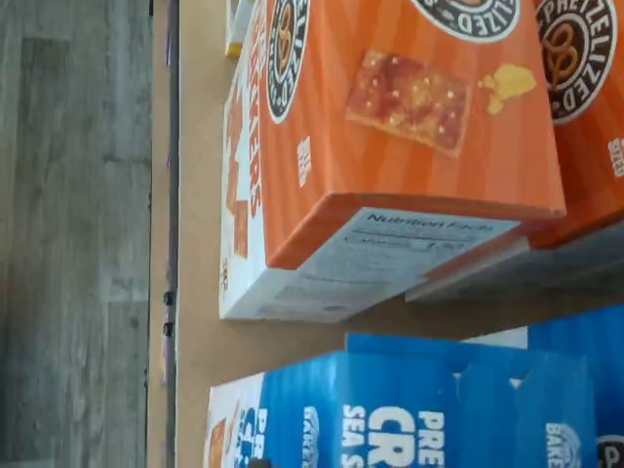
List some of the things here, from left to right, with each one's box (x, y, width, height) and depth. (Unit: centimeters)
1. blue cracker box: [204, 340, 391, 128]; 13.9 cm
2. orange cracker box: [219, 0, 346, 322]; 15.3 cm
3. orange cracker box: [407, 0, 217, 300]; 22.7 cm
4. blue cracker box: [471, 305, 153, 163]; 20.6 cm

